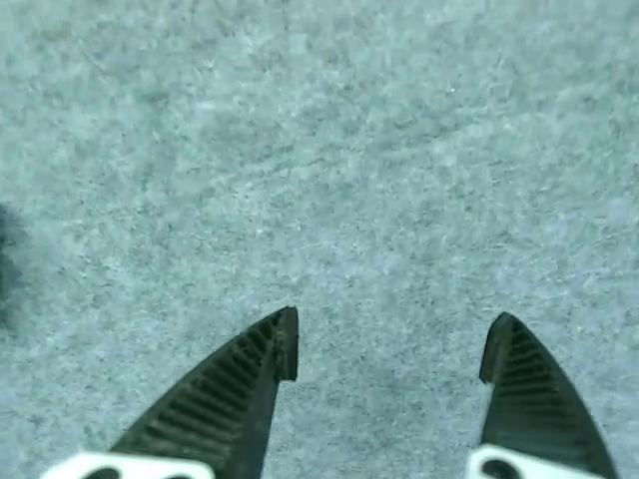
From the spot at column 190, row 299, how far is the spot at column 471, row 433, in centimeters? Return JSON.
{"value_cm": 12.9}

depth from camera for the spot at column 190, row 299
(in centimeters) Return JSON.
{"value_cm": 17.6}

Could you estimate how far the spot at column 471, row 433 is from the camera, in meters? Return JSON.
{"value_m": 0.190}

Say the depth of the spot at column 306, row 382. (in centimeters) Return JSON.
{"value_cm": 18.5}

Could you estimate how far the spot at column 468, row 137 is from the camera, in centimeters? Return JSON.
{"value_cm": 15.5}

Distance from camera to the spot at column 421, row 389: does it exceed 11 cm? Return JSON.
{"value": true}

